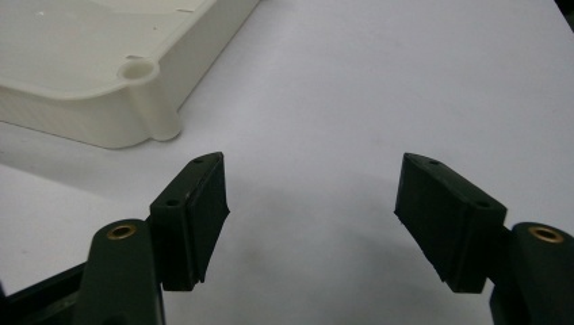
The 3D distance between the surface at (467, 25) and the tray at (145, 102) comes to 22 centimetres.
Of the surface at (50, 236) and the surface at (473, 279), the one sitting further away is the surface at (50, 236).
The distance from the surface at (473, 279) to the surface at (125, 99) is 13 centimetres.
